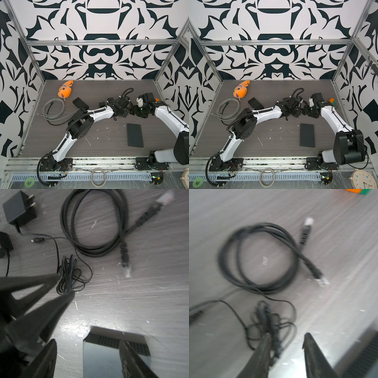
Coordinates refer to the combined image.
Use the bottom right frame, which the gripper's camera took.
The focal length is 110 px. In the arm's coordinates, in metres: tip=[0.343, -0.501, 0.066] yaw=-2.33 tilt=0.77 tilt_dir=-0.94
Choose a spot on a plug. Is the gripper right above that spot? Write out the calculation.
Plug: at (322, 281)
Going straight down, the gripper lands at: (279, 332)
Error right in the image ~ 0.063 m
Error up in the image ~ 0.064 m
Image right, in the arm's axes = (cos(yaw), sin(yaw)) = (cos(-2.33), sin(-2.33)) = (-0.688, -0.725)
Image up, in the arm's axes = (-sin(yaw), cos(yaw)) = (0.725, -0.688)
Move = error right * image right + error up * image up = 0.063 * (-0.688, -0.725) + 0.064 * (0.725, -0.688) = (0.003, -0.090) m
Target = tip + move = (0.343, -0.501) + (0.003, -0.090) = (0.346, -0.591) m
Length of the move = sqrt(0.003**2 + (-0.090)**2) = 0.090 m
Lined up (within 0.02 m)? 0.090 >= 0.02, so no
